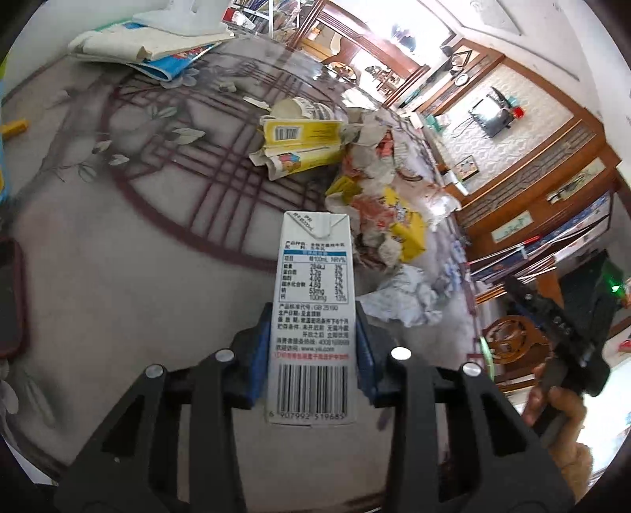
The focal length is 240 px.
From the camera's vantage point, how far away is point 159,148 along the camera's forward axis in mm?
177

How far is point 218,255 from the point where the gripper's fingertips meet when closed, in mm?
85

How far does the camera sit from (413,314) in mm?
201

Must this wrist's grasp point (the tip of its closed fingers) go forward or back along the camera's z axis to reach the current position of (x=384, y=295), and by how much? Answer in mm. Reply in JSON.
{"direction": "forward", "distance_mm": 69}

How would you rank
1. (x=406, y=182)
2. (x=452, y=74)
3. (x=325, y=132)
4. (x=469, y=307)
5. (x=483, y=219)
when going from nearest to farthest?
1. (x=325, y=132)
2. (x=406, y=182)
3. (x=469, y=307)
4. (x=483, y=219)
5. (x=452, y=74)

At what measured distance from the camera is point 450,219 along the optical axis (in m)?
0.482

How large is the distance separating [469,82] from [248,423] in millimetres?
4579

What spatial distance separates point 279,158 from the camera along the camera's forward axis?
21.5 cm

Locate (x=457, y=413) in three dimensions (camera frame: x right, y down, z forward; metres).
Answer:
(0.046, 0.053, 0.054)

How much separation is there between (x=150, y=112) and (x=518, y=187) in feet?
9.274

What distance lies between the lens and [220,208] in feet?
0.617

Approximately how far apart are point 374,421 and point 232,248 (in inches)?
7.61

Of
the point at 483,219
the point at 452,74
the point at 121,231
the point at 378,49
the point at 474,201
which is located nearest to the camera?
the point at 121,231

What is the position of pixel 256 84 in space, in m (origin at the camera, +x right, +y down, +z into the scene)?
(-0.091, -0.258, 0.313)

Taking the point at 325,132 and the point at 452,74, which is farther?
the point at 452,74

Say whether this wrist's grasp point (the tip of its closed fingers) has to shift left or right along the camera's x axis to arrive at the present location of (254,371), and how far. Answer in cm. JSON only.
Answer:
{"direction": "left", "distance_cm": 2.0}

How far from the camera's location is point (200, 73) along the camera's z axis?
10.10 inches

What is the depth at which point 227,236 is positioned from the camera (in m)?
0.181

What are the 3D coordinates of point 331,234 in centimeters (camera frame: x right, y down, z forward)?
(0.9, -0.7, 12.3)

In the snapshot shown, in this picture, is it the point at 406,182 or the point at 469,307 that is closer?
the point at 406,182

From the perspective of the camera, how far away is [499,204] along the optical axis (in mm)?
1972

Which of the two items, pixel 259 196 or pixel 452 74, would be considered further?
pixel 452 74

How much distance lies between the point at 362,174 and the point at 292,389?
0.198m

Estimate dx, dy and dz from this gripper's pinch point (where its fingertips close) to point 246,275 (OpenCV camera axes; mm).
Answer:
(-50, -14, 45)

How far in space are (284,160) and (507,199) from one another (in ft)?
8.752

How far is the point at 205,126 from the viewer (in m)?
0.217

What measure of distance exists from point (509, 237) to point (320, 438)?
2.536 metres
